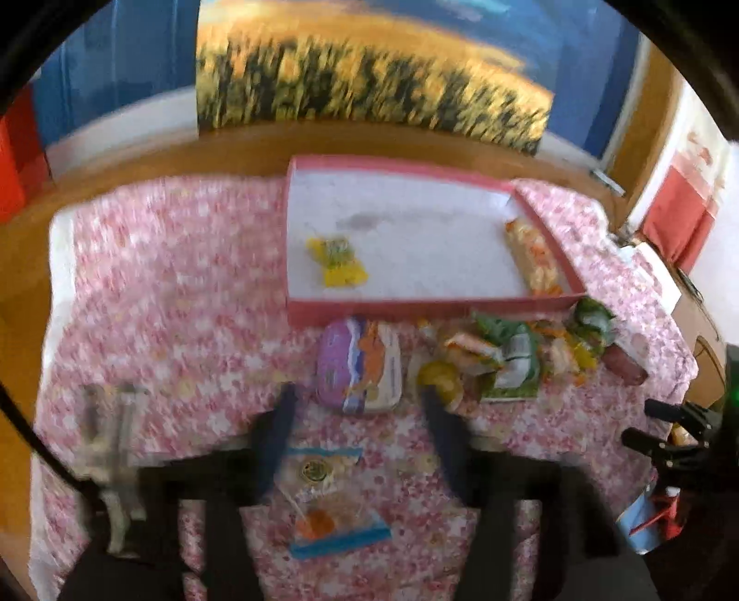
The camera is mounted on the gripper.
1. The surface at [464, 207] or the surface at [546, 411]: which one is nearer the camera?
surface at [546, 411]
2. What distance is the floral cloth at [185, 296] from the camera at (inches)? Digits only.
7.1
3. Which lies at a shorter distance from the camera: the surface at [460, 147] or the surface at [576, 312]?
surface at [576, 312]
4. In this image, which is closer: the surface at [506, 279] or the surface at [251, 338]?
surface at [251, 338]
5. Estimate how far from the lens the surface at [336, 344] is. Measure in inches. Digits only.
6.5
